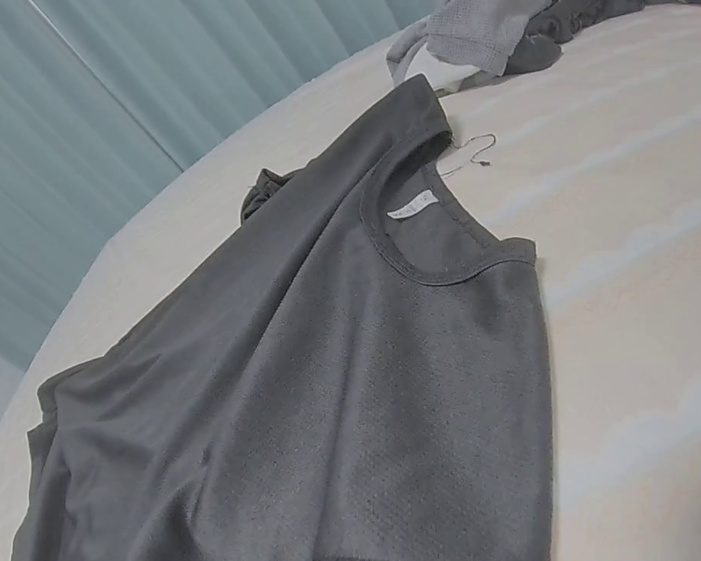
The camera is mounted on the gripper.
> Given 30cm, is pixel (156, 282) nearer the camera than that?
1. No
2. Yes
1
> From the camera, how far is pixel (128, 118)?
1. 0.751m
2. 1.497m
2
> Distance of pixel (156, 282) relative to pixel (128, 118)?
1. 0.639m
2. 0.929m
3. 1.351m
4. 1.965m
3
